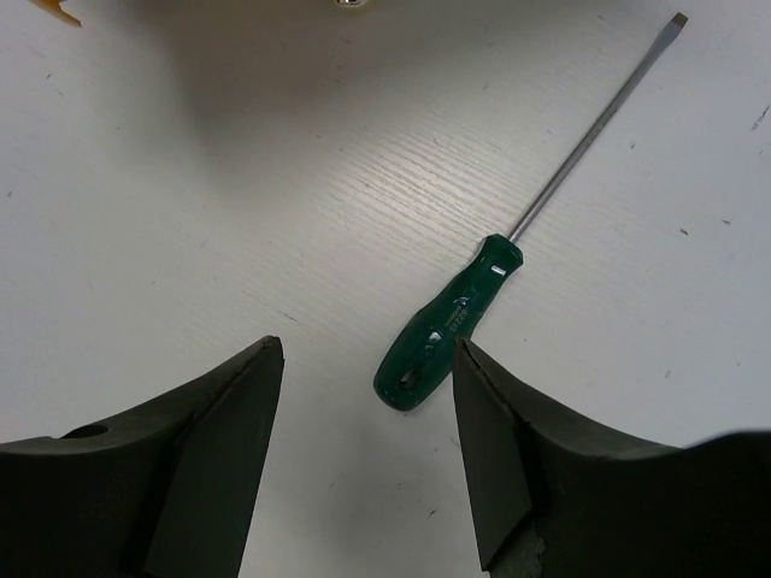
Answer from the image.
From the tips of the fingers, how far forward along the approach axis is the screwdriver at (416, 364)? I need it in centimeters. 3.4cm.
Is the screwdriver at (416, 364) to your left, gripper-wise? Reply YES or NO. NO.
